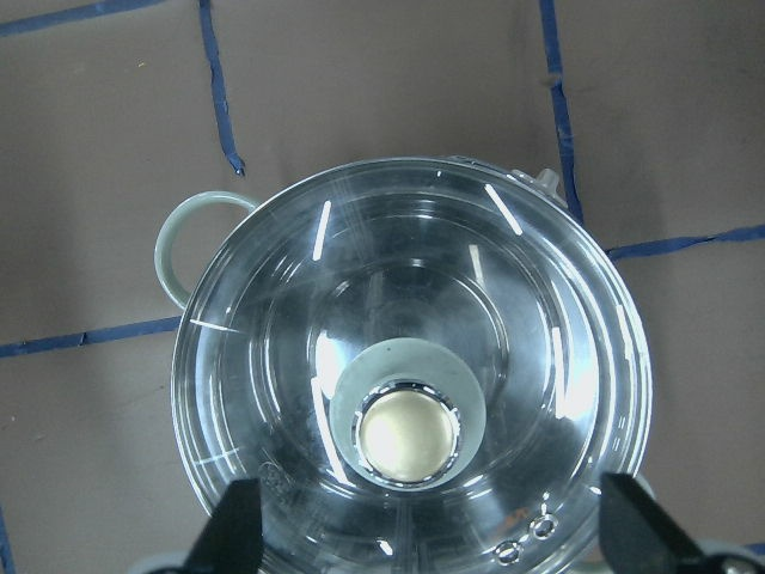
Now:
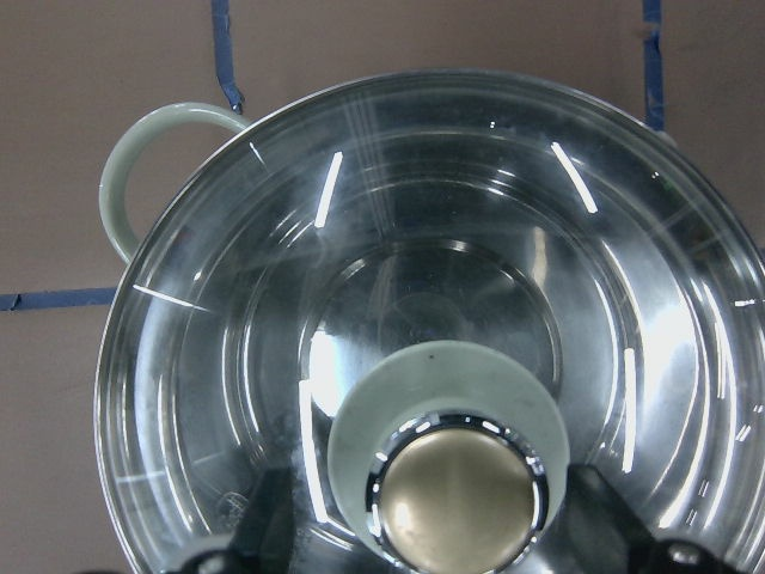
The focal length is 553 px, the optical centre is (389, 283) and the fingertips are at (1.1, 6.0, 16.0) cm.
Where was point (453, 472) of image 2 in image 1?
[405, 417]
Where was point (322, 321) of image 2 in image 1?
[322, 330]
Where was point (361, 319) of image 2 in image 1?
[351, 326]
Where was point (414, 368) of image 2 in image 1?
[377, 357]
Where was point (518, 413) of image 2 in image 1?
[446, 379]
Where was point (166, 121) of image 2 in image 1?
[196, 205]
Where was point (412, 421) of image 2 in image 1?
[377, 388]
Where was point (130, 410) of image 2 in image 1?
[195, 409]
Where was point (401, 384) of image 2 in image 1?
[370, 368]
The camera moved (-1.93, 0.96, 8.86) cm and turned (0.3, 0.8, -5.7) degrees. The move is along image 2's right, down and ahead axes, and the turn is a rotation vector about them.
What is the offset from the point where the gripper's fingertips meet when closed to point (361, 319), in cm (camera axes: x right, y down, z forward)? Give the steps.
In image 1: (351, 326)
Lens distortion: small
With the camera's turn undone = (351, 326) rotated by (-0.3, -0.8, 5.7) degrees = (339, 325)
Shift in x = 339 - 361 = -22 px
Pixels from centre = 339 - 389 = -50 px
Depth = (focal length * move right - pixels from centre * move ahead) / shift = (553 * (-1.93) - (-50) * 8.86) / (-22) = (-1067.29 - (-443)) / (-22) = -624.29 / (-22) = 28.4 cm
Right of the camera = (x - centre x) * depth / focal length = (361 - 389) * 28.4 / 553 = -1.4 cm
Down from the camera = (y - centre y) * depth / focal length = (319 - 283) * 28.4 / 553 = 1.8 cm
From the fingertips = (right, down, depth) - fingertips = (-1.4, 1.8, 28.4) - (1.1, 6.0, 16.0) = (-2.5, -4.2, 12.4) cm
Between the fingers? no
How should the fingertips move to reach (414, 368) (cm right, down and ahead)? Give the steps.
In image 1: (377, 357)
Lens distortion: small
With the camera's turn undone = (377, 357) rotated by (-0.3, -0.8, 5.7) degrees = (362, 358)
Shift in x = 362 - 414 = -52 px
Pixels from centre = 362 - 389 = -27 px
Depth = (focal length * move right - pixels from centre * move ahead) / shift = (553 * (-1.93) - (-27) * 8.86) / (-52) = (-1067.29 - (-239.22)) / (-52) = -828.07 / (-52) = 15.9 cm
Right of the camera = (x - centre x) * depth / focal length = (414 - 389) * 15.9 / 553 = 0.7 cm
Down from the camera = (y - centre y) * depth / focal length = (368 - 283) * 15.9 / 553 = 2.4 cm
From the fingertips = (right, down, depth) - fingertips = (0.7, 2.4, 15.9) - (1.1, 6.0, 16.0) = (-0.4, -3.6, -0.1) cm
Between the fingers? no
